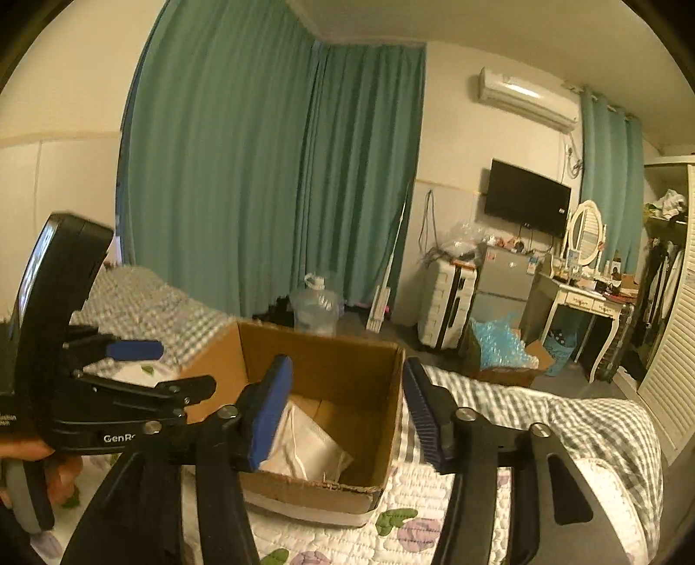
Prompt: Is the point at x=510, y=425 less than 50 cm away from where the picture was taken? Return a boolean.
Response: True

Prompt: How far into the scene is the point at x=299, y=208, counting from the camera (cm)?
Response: Approx. 210.4 cm

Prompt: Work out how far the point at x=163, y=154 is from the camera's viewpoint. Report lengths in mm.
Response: Approx. 820 mm

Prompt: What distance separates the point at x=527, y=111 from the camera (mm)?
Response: Approx. 1373 mm

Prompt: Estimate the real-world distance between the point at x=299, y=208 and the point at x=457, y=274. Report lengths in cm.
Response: Approx. 133.3 cm

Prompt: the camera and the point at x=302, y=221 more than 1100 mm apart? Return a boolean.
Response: True

